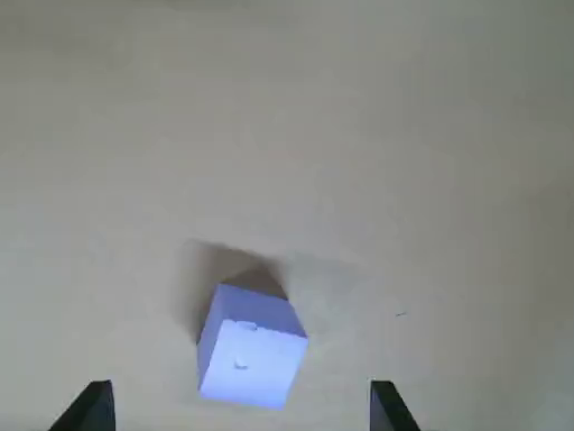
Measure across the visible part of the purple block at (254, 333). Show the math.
True span ≈ 8.0 cm
Opposite edges: (237, 403), (265, 293)
Span in the image = sqrt((265 - 237)^2 + (403 - 293)^2) = 114 px
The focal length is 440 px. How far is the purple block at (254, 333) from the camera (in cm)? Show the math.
Depth = focal length * true span / span in the image = 440 * 8.0 / 114 = 30.9 cm
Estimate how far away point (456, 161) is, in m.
0.333
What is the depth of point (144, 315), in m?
0.325
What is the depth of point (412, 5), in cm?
29.6
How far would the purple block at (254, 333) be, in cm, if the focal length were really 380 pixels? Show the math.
Depth = focal length * true span / span in the image = 380 * 8.0 / 114 = 26.7 cm
